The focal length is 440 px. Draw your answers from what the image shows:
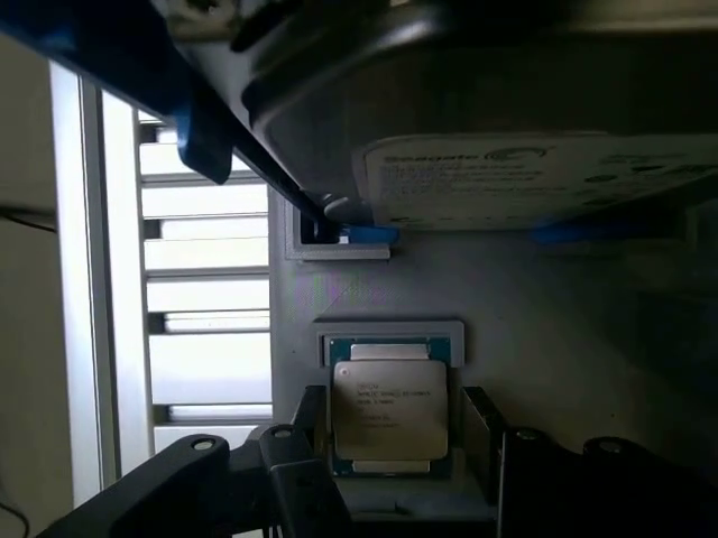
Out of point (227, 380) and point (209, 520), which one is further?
point (227, 380)

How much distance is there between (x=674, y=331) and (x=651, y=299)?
1.4 cm

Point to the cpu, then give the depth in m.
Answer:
(390, 410), 0.161 m

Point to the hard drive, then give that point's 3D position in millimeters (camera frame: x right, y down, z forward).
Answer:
(528, 168), at (27, -17, 69)

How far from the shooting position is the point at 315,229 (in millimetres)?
151

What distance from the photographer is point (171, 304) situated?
0.186 metres

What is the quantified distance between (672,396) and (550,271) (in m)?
0.068

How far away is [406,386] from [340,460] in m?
0.038

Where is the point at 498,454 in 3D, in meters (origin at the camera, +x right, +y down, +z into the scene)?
(0.035, 0.045, 0.111)

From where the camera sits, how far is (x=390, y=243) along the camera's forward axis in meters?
0.170

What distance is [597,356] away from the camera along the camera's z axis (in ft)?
0.564

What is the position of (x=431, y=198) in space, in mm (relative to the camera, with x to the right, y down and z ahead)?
(16, -17, 98)

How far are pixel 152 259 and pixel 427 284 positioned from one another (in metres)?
0.116

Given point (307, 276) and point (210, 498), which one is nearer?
point (210, 498)

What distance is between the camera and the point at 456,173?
73 mm

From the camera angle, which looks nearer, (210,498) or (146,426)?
(210,498)

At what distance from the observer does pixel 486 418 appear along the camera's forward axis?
4.81 inches

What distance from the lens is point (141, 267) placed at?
18.6cm

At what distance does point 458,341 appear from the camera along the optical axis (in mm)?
163
